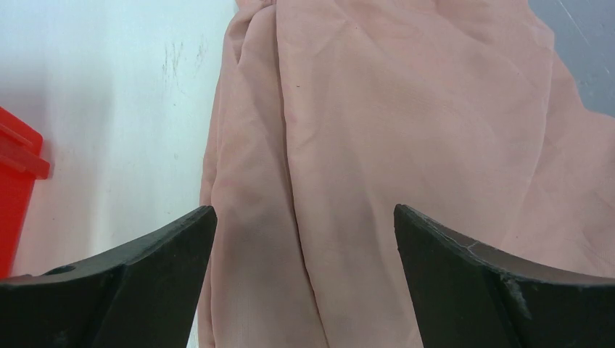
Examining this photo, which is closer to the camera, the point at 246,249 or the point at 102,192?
the point at 246,249

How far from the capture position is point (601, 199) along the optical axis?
203 millimetres

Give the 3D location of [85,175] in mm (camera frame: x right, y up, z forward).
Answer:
(-135, 0, 191)

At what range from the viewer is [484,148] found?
0.194 metres

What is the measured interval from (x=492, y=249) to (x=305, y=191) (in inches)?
3.92

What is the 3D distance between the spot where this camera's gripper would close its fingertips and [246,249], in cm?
4.0

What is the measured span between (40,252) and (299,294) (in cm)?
14.6

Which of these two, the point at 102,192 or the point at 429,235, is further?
the point at 102,192

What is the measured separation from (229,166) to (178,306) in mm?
85

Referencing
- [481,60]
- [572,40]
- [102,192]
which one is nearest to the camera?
[102,192]

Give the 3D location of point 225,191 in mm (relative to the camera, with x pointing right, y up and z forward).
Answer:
(-44, -9, 174)

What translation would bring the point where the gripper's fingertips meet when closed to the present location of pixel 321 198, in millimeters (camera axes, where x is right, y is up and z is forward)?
(10, 4, 24)

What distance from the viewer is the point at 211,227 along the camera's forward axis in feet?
0.469

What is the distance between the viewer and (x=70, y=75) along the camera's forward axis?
0.215 m

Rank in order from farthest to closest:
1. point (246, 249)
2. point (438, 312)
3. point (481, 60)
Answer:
point (481, 60)
point (246, 249)
point (438, 312)

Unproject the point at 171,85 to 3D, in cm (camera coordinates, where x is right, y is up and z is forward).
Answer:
(-9.5, 6.3, 22.0)

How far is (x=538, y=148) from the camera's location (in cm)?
19.9

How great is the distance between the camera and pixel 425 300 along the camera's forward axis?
11.1 cm

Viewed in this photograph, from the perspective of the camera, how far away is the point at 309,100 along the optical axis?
0.183 m

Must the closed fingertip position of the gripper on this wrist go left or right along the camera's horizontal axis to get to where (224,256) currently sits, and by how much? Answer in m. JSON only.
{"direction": "left", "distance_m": 0.041}

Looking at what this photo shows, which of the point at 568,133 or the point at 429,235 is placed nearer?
the point at 429,235

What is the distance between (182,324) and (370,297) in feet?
0.319

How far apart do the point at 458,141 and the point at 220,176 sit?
0.145 metres

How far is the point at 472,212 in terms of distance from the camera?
7.29 inches

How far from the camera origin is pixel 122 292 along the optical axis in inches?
2.96

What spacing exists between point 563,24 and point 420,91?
0.671 ft

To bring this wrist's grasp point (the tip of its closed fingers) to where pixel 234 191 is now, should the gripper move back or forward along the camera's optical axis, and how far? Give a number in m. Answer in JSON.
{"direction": "forward", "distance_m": 0.024}
